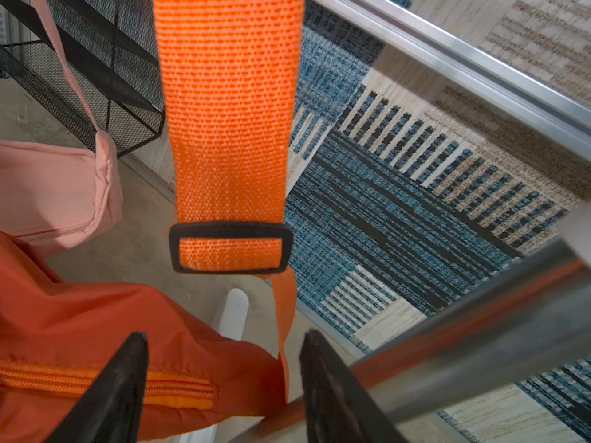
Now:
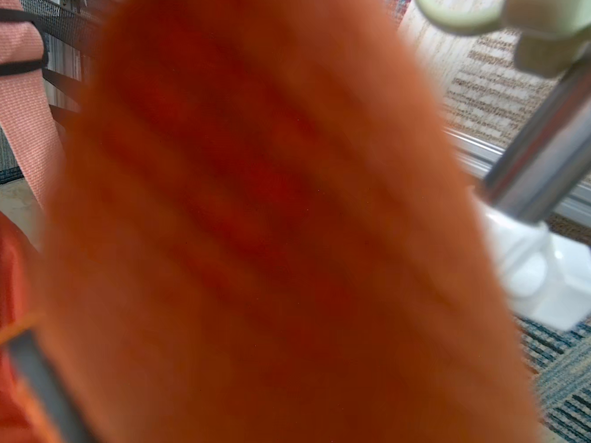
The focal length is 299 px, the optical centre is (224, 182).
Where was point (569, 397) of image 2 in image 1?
hidden
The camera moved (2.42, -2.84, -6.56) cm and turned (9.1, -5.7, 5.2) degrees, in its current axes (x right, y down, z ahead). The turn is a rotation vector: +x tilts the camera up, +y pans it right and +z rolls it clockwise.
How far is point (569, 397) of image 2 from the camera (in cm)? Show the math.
In image 1: hidden, so can't triangulate
Depth ≈ 36.6 cm
